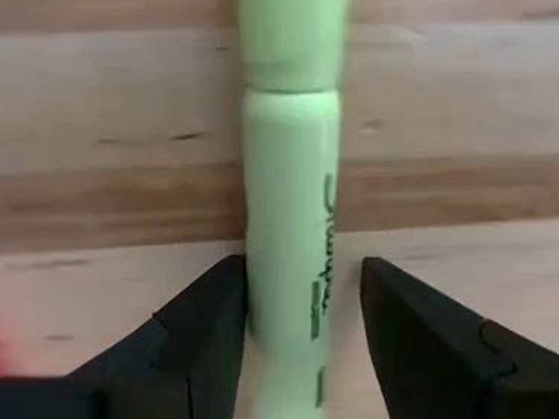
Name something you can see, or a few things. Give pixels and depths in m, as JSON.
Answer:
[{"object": "pale green marker", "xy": [292, 151], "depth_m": 0.080}]

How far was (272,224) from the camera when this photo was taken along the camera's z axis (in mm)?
87

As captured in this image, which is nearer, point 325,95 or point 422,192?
point 325,95

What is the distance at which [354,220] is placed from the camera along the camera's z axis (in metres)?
0.102

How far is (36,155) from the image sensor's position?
3.43 inches

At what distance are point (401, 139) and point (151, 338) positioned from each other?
59 millimetres

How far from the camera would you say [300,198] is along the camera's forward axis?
84 millimetres

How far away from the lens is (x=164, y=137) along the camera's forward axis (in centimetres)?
8.8

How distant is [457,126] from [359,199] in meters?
0.024

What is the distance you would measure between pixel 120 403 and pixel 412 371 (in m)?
0.058

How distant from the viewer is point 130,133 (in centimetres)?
8.7

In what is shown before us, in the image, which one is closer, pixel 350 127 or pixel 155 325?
pixel 155 325

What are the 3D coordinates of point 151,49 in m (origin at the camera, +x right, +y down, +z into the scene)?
(-0.022, -0.027, 0.080)

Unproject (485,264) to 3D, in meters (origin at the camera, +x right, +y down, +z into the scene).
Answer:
(0.047, 0.013, 0.111)

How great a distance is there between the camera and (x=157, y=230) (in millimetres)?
98

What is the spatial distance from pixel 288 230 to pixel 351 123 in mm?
24

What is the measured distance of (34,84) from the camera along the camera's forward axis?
81 millimetres
